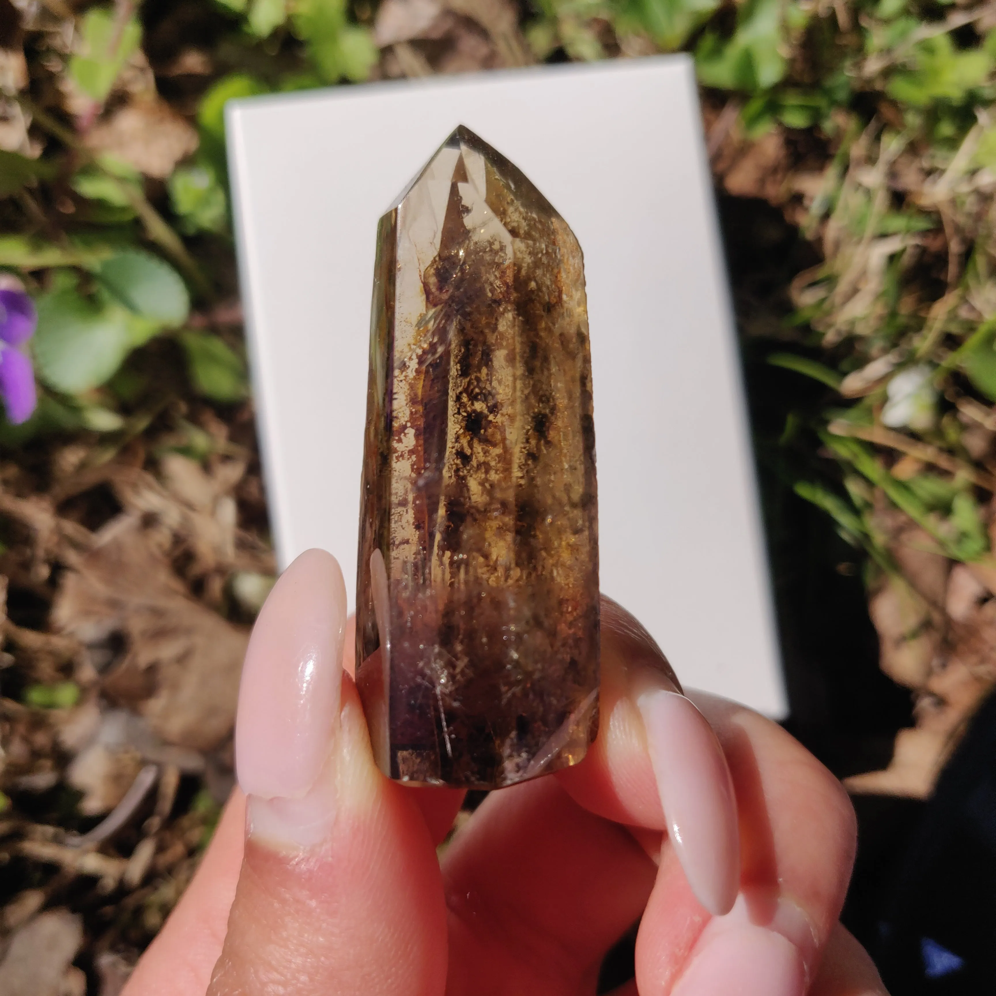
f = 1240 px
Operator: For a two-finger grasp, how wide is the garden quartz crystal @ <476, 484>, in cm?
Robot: Roughly 2.2 centimeters.
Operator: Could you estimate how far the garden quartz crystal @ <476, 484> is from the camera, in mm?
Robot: That's 120 millimeters.
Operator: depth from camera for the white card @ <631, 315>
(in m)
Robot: The depth is 0.184 meters.
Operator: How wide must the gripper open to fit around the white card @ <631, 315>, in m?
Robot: It measures about 0.089 meters.
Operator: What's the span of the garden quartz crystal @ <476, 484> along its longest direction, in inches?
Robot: About 2.5 inches.
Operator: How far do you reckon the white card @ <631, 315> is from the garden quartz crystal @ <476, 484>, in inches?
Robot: Somewhere around 2.9 inches.
